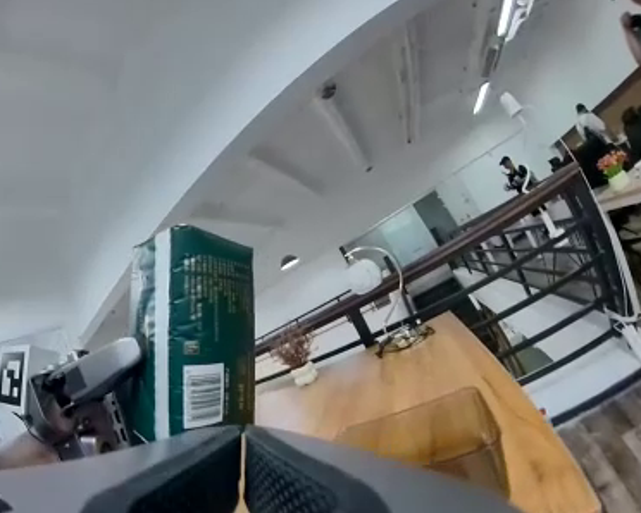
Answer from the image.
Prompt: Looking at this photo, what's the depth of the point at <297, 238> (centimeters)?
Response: Approximately 830.2 cm.

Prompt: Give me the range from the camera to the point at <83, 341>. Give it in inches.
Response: The point at <83, 341> sits about 101.6 in away.

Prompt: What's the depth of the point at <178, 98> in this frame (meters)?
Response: I'd estimate 1.807 m.

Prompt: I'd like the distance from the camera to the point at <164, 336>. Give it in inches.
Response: The depth is 6.2 in.

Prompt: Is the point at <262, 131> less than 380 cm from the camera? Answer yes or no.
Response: yes

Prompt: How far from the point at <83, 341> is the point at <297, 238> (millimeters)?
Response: The distance is about 6547 mm.

